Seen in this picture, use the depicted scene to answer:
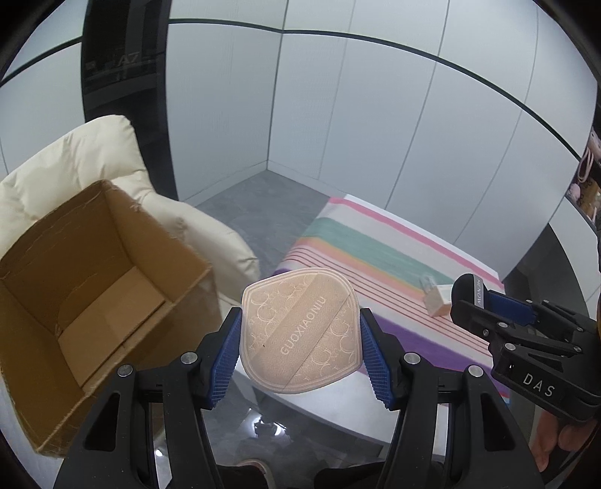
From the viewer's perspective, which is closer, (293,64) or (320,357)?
(320,357)

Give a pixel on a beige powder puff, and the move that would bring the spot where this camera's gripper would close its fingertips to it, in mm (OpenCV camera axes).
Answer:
(299, 331), offset (0, 2, -24)

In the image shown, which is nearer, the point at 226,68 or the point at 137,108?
the point at 137,108

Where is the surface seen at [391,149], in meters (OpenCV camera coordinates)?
(0.498, -0.557, 1.075)

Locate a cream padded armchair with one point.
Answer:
(75, 169)

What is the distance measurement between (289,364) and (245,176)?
5.110 ft

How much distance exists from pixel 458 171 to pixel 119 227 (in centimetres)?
133.6

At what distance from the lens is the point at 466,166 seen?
87.3 centimetres

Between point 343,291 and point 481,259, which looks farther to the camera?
point 481,259

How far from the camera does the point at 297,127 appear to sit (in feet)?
4.289

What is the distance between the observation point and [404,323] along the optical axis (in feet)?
1.235

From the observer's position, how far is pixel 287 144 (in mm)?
1426

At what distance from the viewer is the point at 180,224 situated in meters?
0.385

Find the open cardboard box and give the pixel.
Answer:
(94, 286)

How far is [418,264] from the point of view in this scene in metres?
0.490

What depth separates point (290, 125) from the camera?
1.327 metres

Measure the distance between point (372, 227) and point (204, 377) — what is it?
0.550 m

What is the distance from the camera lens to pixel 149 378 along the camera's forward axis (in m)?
0.061

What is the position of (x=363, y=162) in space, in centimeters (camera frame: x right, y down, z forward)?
(36.8, -52.6, 121.5)

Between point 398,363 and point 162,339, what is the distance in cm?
17.9
